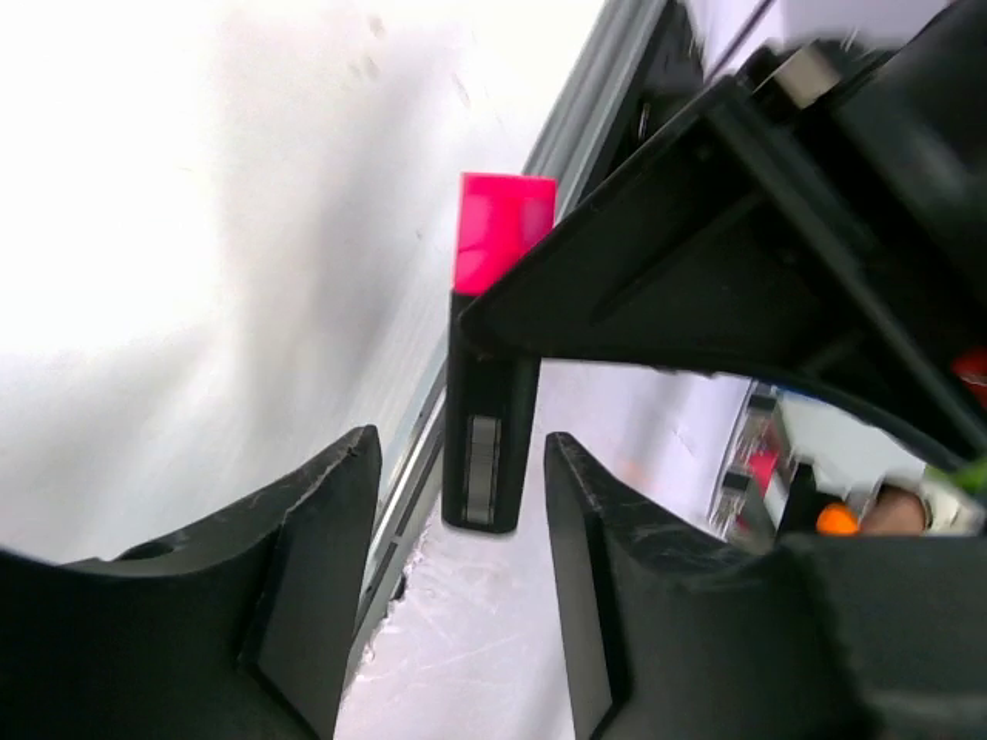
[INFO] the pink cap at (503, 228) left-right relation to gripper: Right
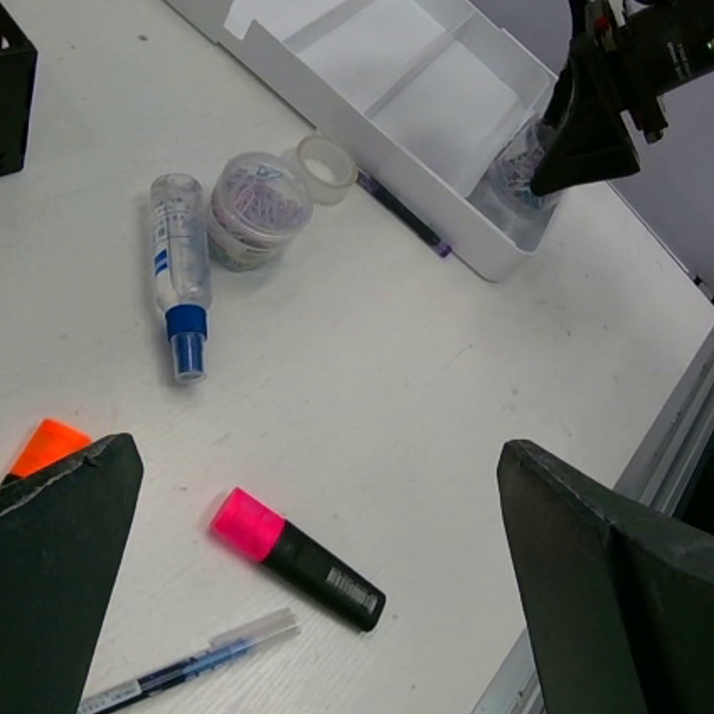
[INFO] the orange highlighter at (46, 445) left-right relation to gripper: Left
